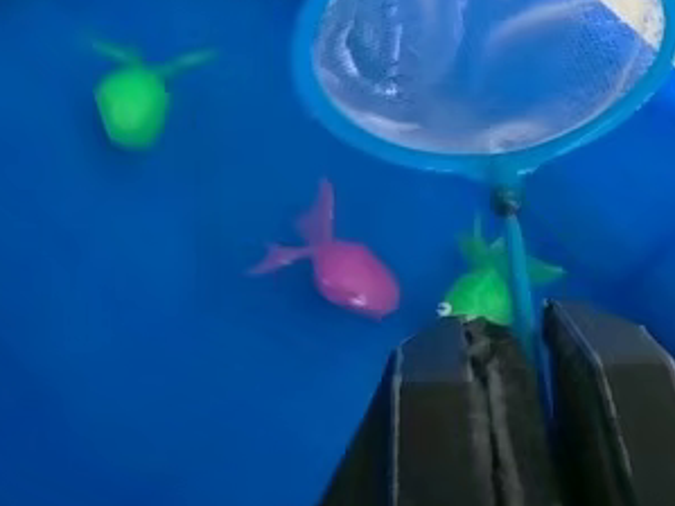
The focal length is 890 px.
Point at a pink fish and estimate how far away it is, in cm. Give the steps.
Position in the image: (330, 272)
Endpoints: (301, 236), (392, 311)
Size in the image = sqrt((392 - 301)^2 + (311 - 236)^2) = 118 px
Physical size ≈ 3.4 cm
Depth = focal length * physical size / size in the image = 890 * 3.4 / 118 = 25.6 cm
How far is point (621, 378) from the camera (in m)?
0.071
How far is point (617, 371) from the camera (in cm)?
7.2
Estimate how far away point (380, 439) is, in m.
0.068
